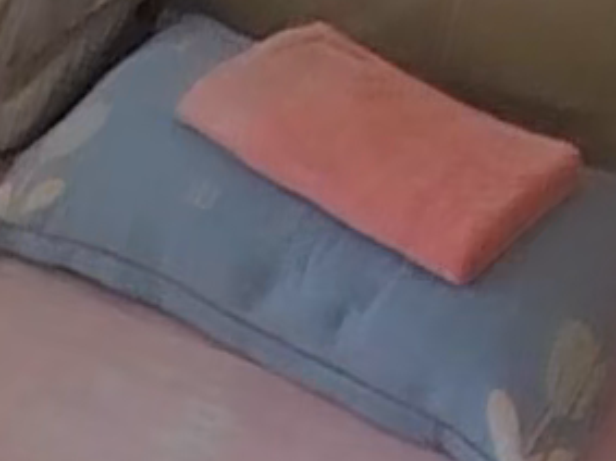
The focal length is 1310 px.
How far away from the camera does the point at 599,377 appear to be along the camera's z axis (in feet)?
4.116

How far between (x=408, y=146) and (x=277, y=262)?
17.5 centimetres

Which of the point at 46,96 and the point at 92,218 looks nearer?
the point at 92,218

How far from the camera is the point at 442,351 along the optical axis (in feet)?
4.125

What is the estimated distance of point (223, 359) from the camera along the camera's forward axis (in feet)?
4.397

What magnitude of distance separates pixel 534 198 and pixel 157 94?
1.480 ft

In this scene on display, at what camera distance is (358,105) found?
4.542 ft

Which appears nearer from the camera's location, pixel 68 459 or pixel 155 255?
pixel 68 459

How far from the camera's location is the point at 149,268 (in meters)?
1.372

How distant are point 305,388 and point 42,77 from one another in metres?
0.622

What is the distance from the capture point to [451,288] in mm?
1286

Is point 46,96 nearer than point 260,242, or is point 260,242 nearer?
point 260,242

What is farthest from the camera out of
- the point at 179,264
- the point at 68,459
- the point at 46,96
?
the point at 46,96

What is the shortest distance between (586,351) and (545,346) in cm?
3.9

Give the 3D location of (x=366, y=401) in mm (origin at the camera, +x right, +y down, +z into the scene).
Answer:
(58, 168, 1282)

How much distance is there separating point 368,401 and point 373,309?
0.090 m

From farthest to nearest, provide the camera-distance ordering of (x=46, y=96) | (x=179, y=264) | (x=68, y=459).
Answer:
1. (x=46, y=96)
2. (x=179, y=264)
3. (x=68, y=459)

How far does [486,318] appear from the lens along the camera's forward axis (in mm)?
1263

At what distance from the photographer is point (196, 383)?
1327 millimetres

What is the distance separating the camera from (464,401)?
1248 mm

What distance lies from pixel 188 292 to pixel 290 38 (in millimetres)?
320

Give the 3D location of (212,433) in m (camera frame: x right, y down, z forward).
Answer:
(-0.095, 0.201, 1.285)

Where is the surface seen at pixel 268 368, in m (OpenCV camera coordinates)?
(-0.040, 0.142, 1.334)
